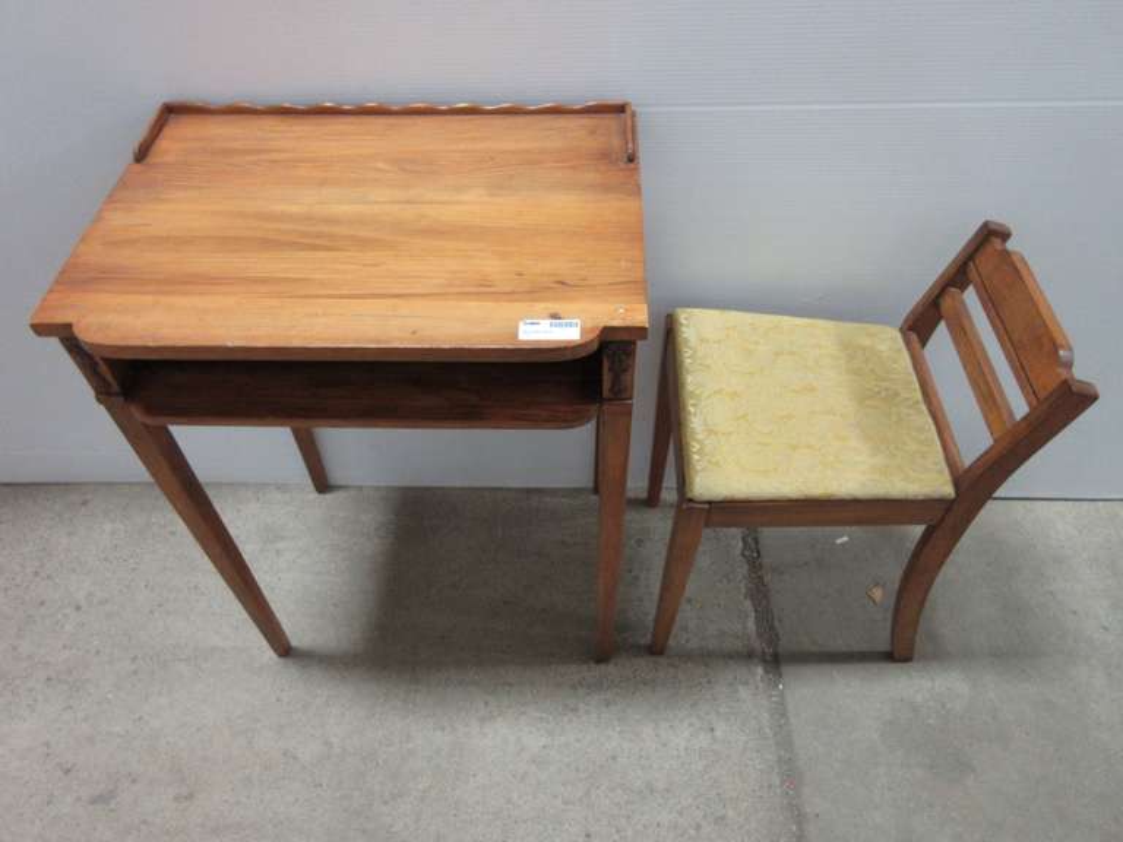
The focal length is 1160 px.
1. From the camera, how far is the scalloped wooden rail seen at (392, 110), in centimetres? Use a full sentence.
The estimated depth of the scalloped wooden rail seen at (392, 110) from the camera is 140.0 cm.
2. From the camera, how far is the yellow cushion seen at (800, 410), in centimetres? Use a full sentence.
The estimated depth of the yellow cushion seen at (800, 410) from the camera is 147.1 cm.
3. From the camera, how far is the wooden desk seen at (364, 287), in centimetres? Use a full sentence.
The estimated depth of the wooden desk seen at (364, 287) from the camera is 120.6 cm.
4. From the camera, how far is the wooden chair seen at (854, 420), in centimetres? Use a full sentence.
The estimated depth of the wooden chair seen at (854, 420) from the camera is 146.5 cm.
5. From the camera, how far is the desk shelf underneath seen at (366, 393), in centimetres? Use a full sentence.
The estimated depth of the desk shelf underneath seen at (366, 393) from the camera is 129.1 cm.
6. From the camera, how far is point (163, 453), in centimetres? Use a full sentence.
The estimated depth of point (163, 453) from the camera is 134.1 cm.
